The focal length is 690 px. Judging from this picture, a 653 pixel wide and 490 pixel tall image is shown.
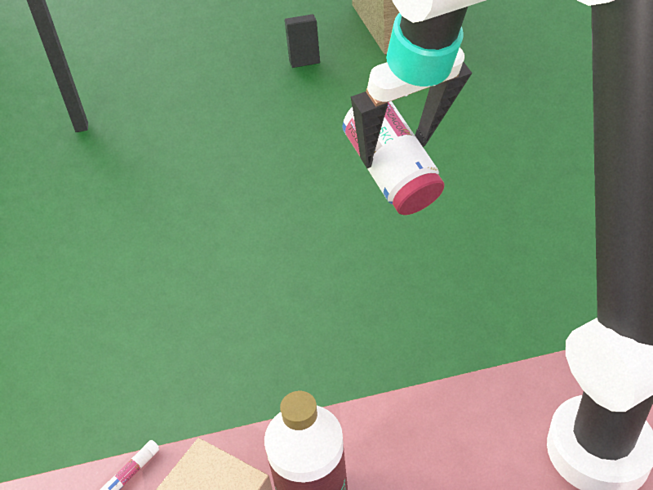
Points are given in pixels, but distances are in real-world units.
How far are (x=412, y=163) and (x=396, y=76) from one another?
13.4 centimetres

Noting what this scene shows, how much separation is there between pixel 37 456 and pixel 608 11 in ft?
5.354

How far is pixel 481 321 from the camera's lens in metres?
1.864

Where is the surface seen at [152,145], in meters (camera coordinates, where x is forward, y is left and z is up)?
(2.629, 0.666, 0.379)

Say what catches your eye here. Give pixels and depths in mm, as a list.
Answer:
- bottle [305, 446]: 571 mm
- jar [400, 164]: 789 mm

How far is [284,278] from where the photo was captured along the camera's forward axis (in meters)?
2.043

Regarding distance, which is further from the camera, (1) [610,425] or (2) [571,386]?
(2) [571,386]

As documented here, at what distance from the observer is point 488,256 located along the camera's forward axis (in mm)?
2048

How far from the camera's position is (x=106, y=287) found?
2.068m

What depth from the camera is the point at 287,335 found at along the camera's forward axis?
187.6cm

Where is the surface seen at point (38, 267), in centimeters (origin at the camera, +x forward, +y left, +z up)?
(215.6, 90.1, -7.0)

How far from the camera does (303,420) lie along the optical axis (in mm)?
558

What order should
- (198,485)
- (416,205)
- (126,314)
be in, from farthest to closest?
(126,314), (416,205), (198,485)

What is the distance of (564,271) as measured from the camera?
1981 millimetres

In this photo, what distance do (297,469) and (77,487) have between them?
26.5 cm

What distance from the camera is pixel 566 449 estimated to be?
0.651 metres

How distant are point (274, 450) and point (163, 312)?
145.3cm

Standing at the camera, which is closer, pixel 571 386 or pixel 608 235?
pixel 608 235
